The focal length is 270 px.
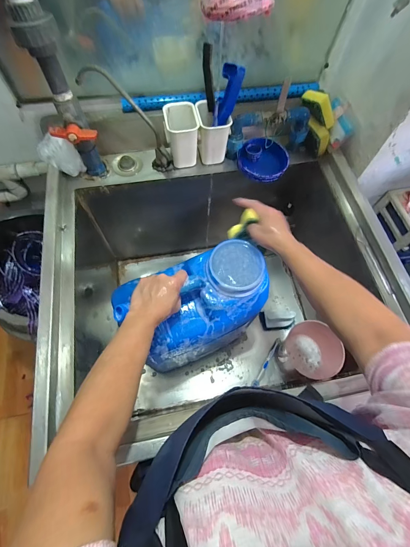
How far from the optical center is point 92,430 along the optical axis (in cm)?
29.7

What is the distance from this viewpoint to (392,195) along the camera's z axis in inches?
29.29

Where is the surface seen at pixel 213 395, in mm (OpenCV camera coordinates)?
(26, 367, 827)

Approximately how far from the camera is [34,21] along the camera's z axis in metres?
0.434

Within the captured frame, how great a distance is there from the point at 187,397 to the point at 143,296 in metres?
0.495

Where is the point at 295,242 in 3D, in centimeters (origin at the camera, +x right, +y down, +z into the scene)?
(16.0, -5.5, 48.4)

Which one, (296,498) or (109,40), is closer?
(296,498)

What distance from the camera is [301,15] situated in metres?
0.681

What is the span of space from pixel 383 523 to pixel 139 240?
3.098 ft

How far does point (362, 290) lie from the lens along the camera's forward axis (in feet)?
1.284

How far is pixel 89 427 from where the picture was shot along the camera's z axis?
0.296m

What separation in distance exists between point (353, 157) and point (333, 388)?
543 millimetres

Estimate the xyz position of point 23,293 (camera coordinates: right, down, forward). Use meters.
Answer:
(-0.503, 0.055, 0.760)

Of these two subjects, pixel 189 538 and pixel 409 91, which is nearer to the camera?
pixel 189 538

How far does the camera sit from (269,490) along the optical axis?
218 mm

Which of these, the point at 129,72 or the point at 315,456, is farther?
the point at 129,72

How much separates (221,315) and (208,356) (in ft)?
1.191

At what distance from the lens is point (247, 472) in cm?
23.4

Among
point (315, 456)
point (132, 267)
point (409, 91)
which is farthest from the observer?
point (132, 267)

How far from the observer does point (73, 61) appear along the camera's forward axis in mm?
596

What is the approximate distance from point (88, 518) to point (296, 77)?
91.8cm

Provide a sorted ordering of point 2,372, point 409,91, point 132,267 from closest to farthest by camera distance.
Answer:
point 409,91 → point 132,267 → point 2,372
